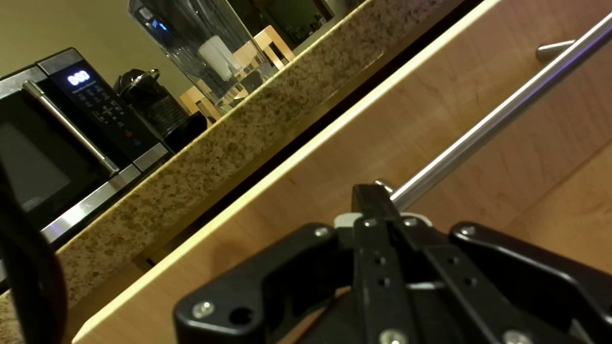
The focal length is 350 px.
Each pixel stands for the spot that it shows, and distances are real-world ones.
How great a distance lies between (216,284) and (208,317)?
0.042 feet

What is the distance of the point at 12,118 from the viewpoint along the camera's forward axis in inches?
23.87

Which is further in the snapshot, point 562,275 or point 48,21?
point 48,21

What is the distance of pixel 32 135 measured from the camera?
0.619m

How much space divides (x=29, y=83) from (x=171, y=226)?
1.778 ft

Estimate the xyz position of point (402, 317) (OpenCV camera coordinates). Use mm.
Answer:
(20, 31, 74)

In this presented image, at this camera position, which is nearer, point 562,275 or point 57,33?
point 562,275

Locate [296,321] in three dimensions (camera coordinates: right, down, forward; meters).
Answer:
(-0.004, 0.048, 0.112)

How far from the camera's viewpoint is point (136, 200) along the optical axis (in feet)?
0.855

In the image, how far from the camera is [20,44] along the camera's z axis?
2.910 meters

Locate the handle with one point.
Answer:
(497, 116)

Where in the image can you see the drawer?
[334,167]

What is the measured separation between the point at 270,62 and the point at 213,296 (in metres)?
0.728

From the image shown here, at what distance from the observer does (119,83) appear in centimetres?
79.7

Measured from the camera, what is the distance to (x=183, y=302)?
0.290 ft

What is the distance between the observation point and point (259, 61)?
690mm

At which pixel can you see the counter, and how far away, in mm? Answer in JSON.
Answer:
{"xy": [229, 147], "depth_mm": 267}

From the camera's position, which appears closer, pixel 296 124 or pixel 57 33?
pixel 296 124

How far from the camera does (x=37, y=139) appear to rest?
0.622 metres

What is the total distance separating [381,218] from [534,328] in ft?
0.216
